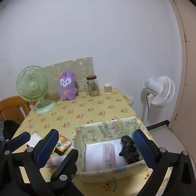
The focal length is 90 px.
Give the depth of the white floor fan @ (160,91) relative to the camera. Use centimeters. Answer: roughly 62.9 cm
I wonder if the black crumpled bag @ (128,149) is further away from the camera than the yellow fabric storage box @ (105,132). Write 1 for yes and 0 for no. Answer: 0
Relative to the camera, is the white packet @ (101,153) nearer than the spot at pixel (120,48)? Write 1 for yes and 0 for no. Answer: 1
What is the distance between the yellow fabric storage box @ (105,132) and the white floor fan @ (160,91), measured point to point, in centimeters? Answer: roughly 61.6 cm
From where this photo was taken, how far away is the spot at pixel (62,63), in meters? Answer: roughly 0.657 m
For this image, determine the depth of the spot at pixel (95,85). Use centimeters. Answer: roughly 64.8 cm
